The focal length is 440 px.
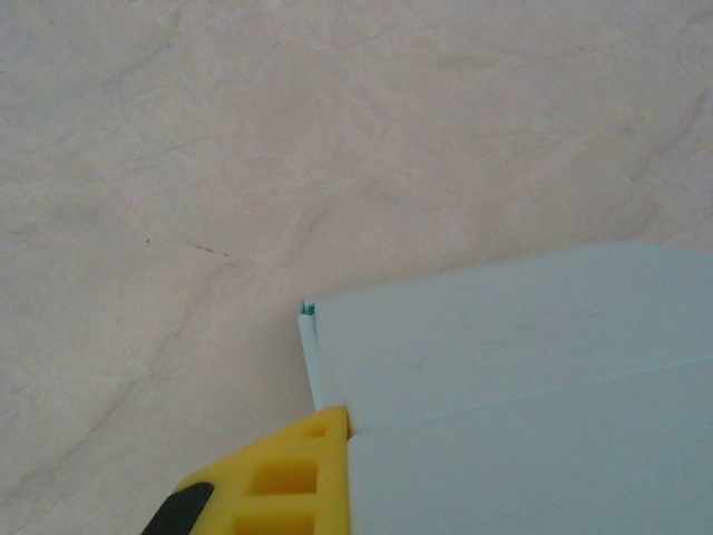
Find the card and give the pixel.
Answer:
(524, 379)

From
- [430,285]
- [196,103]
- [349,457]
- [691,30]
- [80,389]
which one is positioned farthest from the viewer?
[691,30]

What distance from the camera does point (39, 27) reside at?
0.235 meters

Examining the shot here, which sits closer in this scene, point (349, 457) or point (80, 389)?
point (349, 457)

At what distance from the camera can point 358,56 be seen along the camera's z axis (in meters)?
0.263

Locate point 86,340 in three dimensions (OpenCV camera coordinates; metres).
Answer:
(-0.130, 0.035, 0.214)

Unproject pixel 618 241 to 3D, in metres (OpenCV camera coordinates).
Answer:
(0.168, -0.017, 0.271)

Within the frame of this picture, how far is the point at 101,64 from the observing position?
237 mm

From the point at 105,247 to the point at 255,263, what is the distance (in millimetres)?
76

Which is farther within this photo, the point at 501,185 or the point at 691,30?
the point at 691,30

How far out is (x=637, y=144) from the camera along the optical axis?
11.31 inches

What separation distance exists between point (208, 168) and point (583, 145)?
9.16 inches

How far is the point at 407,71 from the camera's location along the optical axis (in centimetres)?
26.7

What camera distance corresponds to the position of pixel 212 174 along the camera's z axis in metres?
0.238

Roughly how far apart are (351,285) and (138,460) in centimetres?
13.6

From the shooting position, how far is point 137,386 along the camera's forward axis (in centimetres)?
21.5

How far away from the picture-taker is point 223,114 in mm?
244

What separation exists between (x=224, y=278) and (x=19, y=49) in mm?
164
